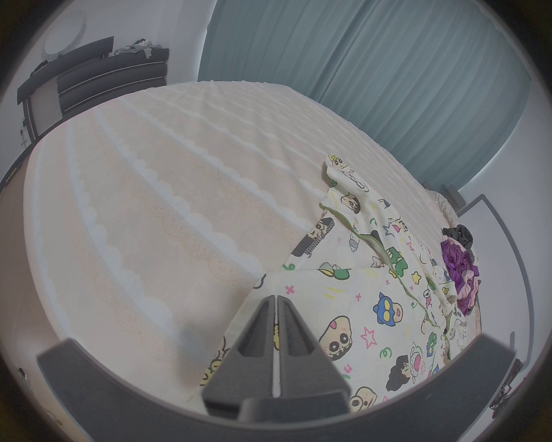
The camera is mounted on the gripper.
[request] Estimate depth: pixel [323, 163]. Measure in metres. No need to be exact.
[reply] It's 0.29 metres away.
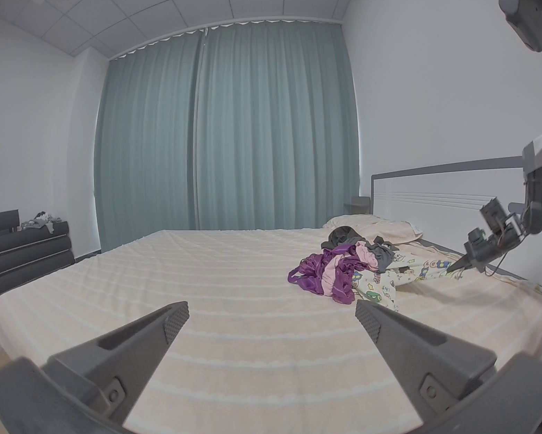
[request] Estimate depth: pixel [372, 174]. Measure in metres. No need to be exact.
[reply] It's 1.51 metres away.
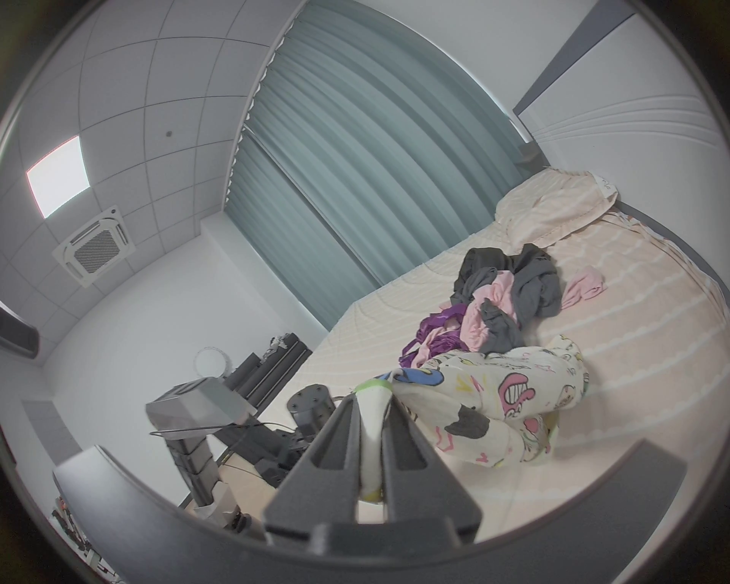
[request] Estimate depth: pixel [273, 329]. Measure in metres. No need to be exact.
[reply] It's 3.06 metres away.
